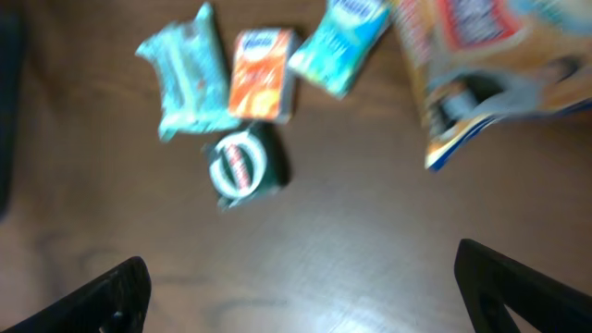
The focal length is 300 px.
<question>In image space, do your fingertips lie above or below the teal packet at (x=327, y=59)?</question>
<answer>Below</answer>
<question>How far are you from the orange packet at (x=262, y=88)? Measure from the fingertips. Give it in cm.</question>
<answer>18.5 cm</answer>
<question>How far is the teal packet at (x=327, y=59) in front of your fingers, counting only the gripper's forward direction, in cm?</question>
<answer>16.7 cm</answer>
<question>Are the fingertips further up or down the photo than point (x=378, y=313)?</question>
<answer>Up</answer>
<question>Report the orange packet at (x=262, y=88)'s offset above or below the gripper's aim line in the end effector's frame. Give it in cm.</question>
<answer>Up: 2.6 cm</answer>
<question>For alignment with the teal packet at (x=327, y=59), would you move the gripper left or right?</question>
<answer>Right</answer>
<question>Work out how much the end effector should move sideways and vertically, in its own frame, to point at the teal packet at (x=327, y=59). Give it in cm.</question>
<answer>Right: 2.5 cm, then up: 5.0 cm</answer>
